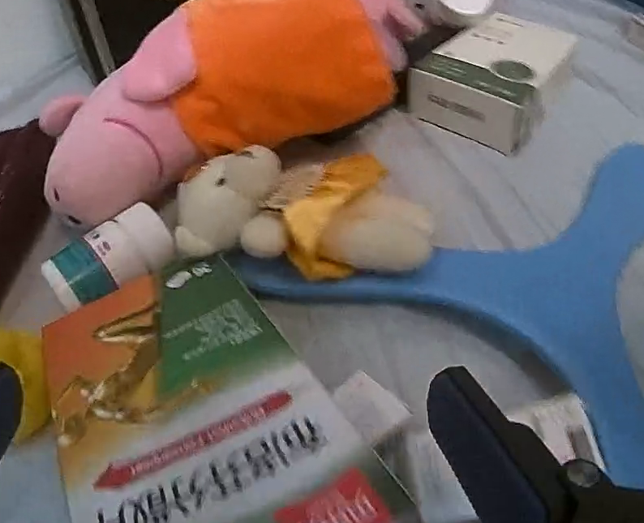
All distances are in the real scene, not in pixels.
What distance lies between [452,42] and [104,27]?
0.264 meters

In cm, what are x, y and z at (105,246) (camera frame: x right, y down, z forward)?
(-9.2, -0.6, 19.9)

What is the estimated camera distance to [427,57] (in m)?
0.294

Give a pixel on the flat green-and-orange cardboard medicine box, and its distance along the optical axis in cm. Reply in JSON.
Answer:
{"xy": [213, 456], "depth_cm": 12.9}

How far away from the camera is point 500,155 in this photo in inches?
10.83

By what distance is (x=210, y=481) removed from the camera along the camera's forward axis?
0.404ft

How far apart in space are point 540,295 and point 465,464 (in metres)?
0.116

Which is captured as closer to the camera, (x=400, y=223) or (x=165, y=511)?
(x=165, y=511)

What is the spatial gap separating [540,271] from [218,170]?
14.6 centimetres

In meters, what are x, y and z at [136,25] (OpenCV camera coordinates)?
(-0.143, -0.190, 0.347)

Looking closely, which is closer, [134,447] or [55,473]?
[134,447]

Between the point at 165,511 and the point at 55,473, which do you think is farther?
the point at 55,473

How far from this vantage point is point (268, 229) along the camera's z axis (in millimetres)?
185

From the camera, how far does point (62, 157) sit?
205 millimetres

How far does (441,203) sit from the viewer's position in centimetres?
25.1

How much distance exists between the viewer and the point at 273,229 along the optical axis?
7.30 inches

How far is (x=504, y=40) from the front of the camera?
309 mm

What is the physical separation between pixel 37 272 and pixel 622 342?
279 millimetres
